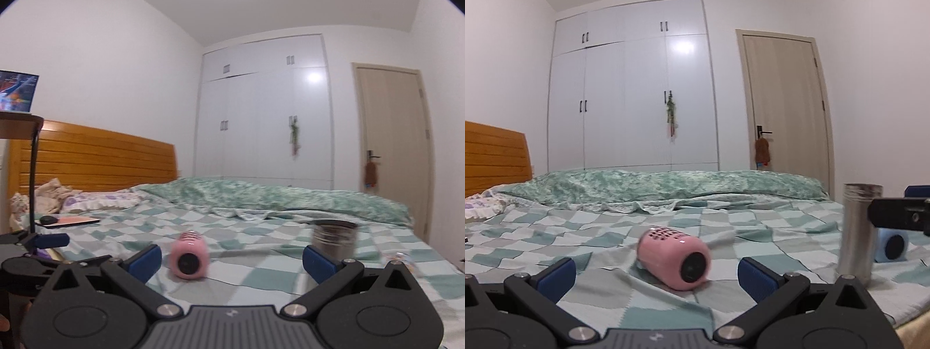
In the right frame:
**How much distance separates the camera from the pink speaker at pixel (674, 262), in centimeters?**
Roughly 34.4 centimeters

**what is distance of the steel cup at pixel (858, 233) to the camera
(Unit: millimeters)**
Roughly 273 millimeters

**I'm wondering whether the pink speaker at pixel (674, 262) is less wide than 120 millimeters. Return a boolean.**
True

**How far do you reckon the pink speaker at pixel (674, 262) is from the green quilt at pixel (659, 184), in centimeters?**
Roughly 94.7 centimeters

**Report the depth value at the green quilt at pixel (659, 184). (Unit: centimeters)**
Roughly 127.8 centimeters

